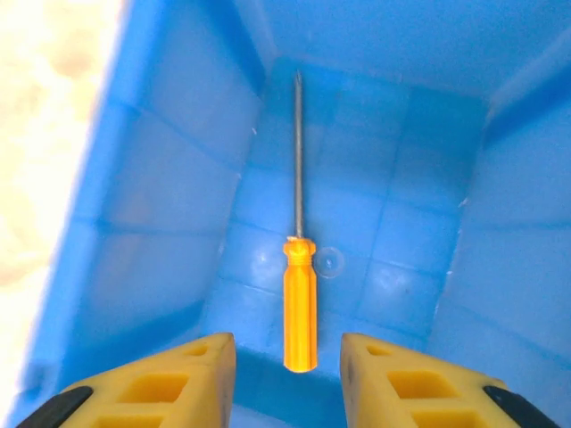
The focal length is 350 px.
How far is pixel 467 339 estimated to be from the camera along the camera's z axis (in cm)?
15.2

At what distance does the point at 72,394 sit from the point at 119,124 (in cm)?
7.1

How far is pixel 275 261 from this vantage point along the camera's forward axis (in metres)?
0.202

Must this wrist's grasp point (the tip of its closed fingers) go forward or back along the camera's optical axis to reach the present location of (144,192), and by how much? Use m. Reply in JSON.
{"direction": "forward", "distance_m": 0.026}

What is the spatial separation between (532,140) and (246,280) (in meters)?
0.154

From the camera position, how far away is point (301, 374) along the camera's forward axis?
0.196 meters

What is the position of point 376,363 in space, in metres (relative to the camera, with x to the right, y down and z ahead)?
(0.019, 0.030, 0.072)

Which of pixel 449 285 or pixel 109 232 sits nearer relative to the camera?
pixel 109 232

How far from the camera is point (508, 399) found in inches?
2.36

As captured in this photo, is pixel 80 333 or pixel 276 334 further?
pixel 276 334

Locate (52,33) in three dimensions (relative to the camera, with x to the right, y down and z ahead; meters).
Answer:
(-0.157, -0.124, 0.234)

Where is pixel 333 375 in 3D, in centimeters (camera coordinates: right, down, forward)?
(2.6, 8.8, 19.3)

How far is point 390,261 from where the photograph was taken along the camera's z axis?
0.634 ft

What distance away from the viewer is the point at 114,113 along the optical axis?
10.0cm

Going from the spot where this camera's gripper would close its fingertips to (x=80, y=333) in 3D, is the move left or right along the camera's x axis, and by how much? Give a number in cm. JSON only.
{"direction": "left", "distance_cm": 6.3}

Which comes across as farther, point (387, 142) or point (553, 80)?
point (387, 142)

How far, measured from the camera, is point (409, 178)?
19.4cm

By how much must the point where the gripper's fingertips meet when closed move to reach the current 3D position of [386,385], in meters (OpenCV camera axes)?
(0.018, -0.004, -0.029)

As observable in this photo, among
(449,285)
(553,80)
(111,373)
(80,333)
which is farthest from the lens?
(449,285)

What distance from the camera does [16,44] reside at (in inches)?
9.32

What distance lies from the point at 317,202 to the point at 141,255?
104 millimetres

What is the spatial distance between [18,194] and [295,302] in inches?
7.79

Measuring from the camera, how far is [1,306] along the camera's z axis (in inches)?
8.95

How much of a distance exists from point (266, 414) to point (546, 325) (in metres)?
0.150

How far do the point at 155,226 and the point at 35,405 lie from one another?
64 mm

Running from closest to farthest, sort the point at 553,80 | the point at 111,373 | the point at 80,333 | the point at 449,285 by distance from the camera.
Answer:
1. the point at 111,373
2. the point at 80,333
3. the point at 553,80
4. the point at 449,285

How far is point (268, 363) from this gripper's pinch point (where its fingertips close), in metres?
0.116
